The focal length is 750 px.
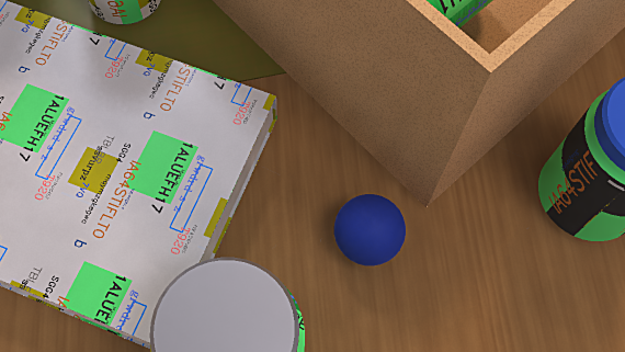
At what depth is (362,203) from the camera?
443 mm

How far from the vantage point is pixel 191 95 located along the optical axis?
0.473 m

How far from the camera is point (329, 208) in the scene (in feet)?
1.585

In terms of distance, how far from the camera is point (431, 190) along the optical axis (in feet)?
1.505

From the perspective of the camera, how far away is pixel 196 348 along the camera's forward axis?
1.093 ft

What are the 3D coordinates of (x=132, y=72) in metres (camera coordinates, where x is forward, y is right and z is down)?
(0.478, -0.116, -0.066)

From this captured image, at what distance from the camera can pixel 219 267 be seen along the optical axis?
1.139ft

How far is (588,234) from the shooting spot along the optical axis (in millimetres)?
465

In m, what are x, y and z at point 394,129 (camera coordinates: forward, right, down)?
(0.443, 0.048, -0.027)

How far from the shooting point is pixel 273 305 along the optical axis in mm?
341

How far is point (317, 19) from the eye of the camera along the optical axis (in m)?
0.425

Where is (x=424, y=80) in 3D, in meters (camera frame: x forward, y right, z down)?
(0.376, 0.056, -0.048)
